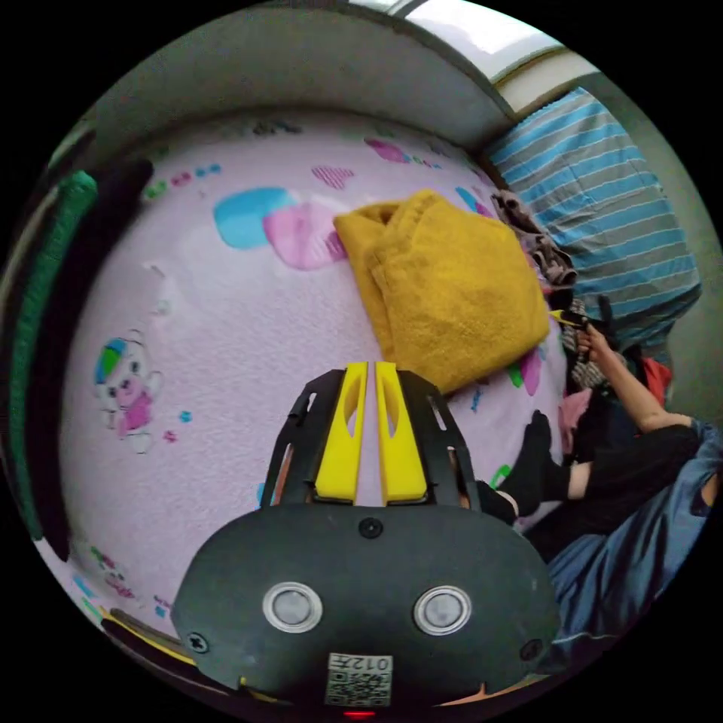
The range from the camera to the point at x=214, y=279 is 224 millimetres.
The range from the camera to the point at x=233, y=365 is 225 millimetres.
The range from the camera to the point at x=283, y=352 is 253 millimetres.
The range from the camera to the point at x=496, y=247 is 338 millimetres.
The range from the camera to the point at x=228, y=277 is 232 millimetres.
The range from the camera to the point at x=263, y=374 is 239 millimetres.
